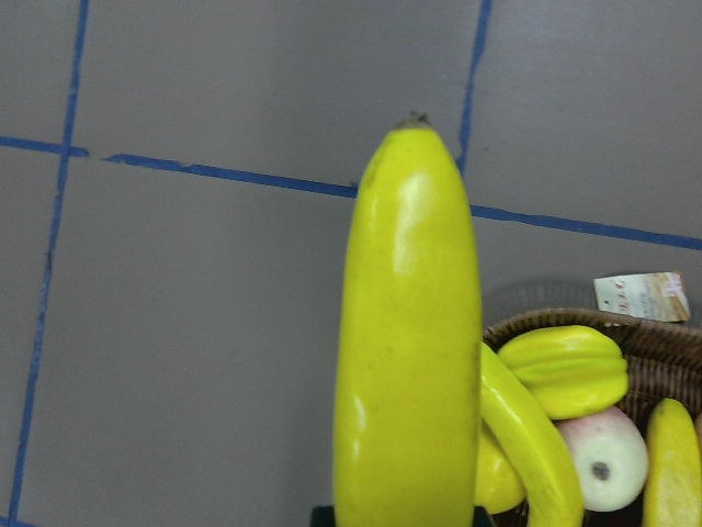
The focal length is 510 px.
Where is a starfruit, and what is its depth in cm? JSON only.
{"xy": [572, 367], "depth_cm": 38.0}
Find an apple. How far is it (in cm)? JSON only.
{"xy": [606, 444], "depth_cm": 37.6}
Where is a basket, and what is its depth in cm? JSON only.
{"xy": [661, 351], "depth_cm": 42.0}
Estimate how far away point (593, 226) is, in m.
0.448
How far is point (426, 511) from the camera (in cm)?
12.1
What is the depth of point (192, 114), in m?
0.500
